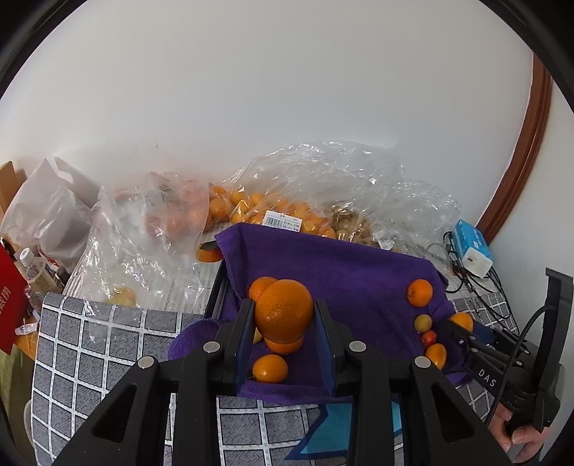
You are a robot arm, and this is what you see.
What's the z-distance of the surface at column 224, row 421 from the camera? Use a full sentence. The distance from the camera to the surface at column 224, row 421 is 153 mm.
Measure the surface at column 98, row 295 to the surface at column 110, row 253, straight line. Use a full sentence. A string stretched from the surface at column 98, row 295 to the surface at column 110, row 253 would measure 54 mm.
Depth check: which is nearer the camera, the surface at column 263, row 207 or the surface at column 98, row 295? Use a full sentence. Depth-wise, of the surface at column 263, row 207 and the surface at column 98, row 295, the nearer is the surface at column 98, row 295.
what is the distance from camera to the surface at column 110, row 253 minus the distance to the surface at column 348, row 404
Use a full sentence. Compared with the surface at column 348, row 404, the surface at column 110, row 253 is farther from the lens by 29 mm.
